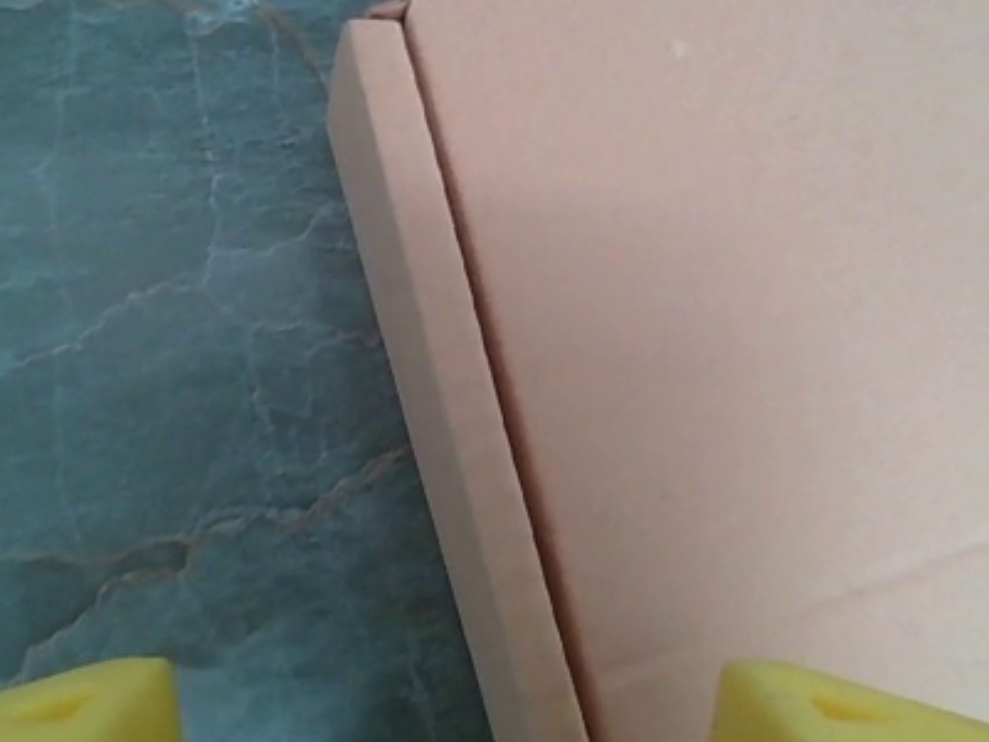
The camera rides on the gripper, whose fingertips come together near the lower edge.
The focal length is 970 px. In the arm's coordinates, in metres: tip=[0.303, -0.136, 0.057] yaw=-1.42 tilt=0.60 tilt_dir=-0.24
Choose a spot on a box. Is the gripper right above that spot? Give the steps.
Box: pixel (797, 257)
Spot straight below the gripper: (363, 620)
Gap right in the picture ~ 0.042 m
Gap up in the picture ~ 0.046 m
Picture right, in the arm's axes = (cos(yaw), sin(yaw)) = (cos(-1.42), sin(-1.42)) = (0.150, -0.989)
Picture up, in the arm's axes = (-sin(yaw), cos(yaw)) = (0.989, 0.150)
Move = gap right * picture right + gap up * picture up = 0.042 * (0.150, -0.989) + 0.046 * (0.989, 0.150) = (0.052, -0.035) m
Goal = tip + move = (0.303, -0.136) + (0.052, -0.035) = (0.355, -0.171) m
Length of the move = sqrt(0.052**2 + (-0.035)**2) = 0.063 m
Lined up (within 0.02 m)? 0.063 >= 0.02, so no
